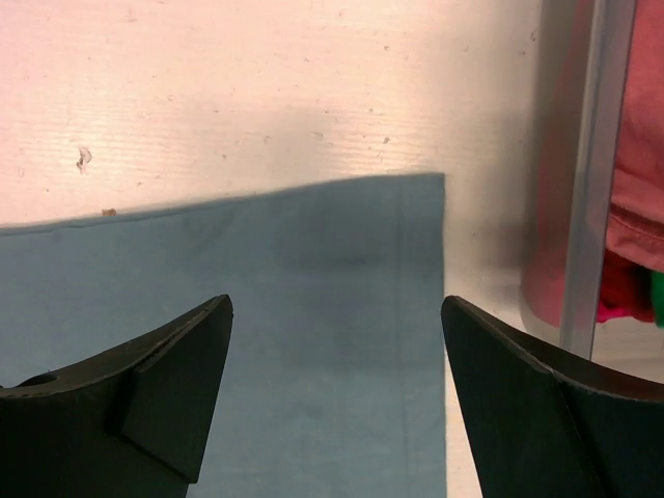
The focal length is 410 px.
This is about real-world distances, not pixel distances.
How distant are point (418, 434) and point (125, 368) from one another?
0.665 feet

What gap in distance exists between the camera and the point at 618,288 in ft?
0.574

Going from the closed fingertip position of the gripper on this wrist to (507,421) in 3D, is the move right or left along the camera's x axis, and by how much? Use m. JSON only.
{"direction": "right", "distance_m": 0.039}

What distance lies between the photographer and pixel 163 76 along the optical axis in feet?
0.609

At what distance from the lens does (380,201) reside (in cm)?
20.7

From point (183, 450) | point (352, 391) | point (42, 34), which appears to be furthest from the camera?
point (352, 391)

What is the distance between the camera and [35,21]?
17.7 centimetres

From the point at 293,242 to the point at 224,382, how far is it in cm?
8.7

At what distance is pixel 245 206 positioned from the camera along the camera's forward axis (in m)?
0.202

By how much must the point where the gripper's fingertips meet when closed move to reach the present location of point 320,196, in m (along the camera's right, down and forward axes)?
(-0.009, -0.047, 0.055)

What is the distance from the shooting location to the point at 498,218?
0.214 meters

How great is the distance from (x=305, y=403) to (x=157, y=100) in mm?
174

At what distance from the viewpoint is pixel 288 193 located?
0.665 ft

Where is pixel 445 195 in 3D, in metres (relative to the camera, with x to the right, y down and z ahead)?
(0.054, -0.031, 0.209)

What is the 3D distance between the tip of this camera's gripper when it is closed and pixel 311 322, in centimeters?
7.4

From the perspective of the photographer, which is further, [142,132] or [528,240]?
[528,240]

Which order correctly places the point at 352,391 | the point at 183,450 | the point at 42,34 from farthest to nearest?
the point at 352,391
the point at 42,34
the point at 183,450

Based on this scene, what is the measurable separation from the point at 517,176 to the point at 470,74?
57 millimetres

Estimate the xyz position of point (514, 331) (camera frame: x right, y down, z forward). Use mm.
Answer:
(45, 20, 105)

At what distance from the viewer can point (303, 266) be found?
21.2 centimetres

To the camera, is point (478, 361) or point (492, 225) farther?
point (492, 225)

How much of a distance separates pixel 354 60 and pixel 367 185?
5.8 centimetres

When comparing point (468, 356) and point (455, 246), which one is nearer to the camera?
point (468, 356)

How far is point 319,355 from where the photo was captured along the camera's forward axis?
0.225 meters

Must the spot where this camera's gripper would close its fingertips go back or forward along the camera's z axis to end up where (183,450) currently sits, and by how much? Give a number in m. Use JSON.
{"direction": "back", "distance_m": 0.047}

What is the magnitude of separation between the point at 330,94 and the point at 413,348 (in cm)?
14.0

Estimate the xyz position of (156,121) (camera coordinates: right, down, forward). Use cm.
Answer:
(-8.6, -6.3, 19.0)
